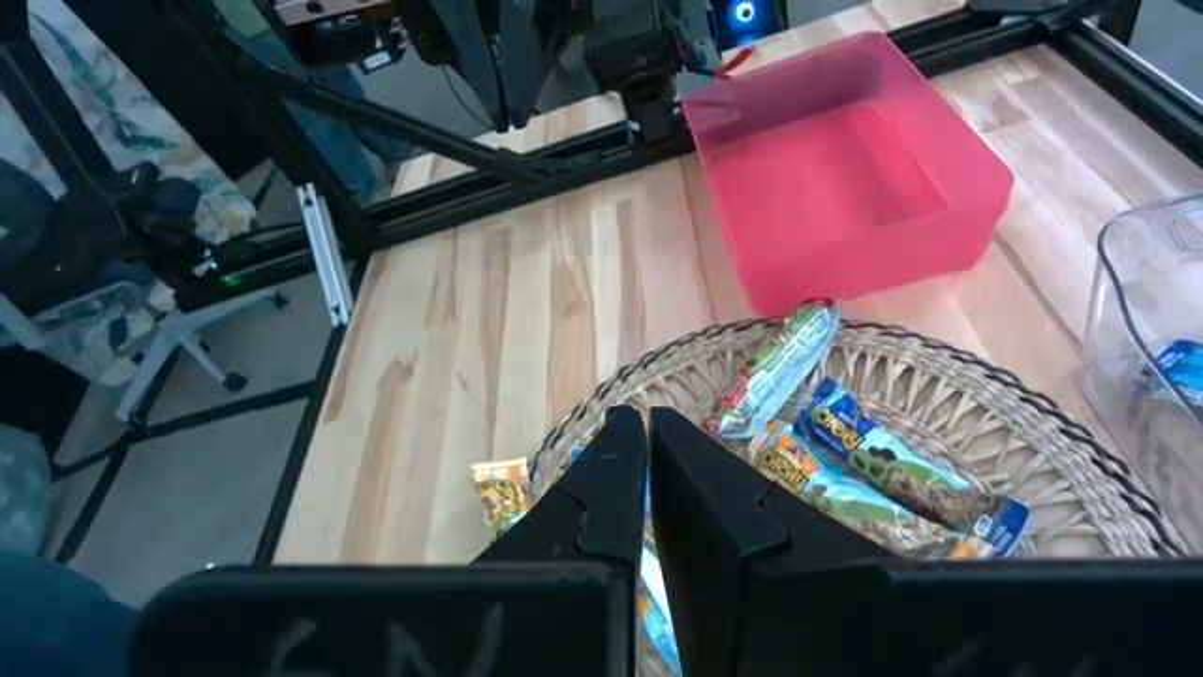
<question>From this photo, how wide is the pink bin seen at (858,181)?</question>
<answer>20.4 centimeters</answer>
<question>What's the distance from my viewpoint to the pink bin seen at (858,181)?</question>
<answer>52.6 centimeters</answer>
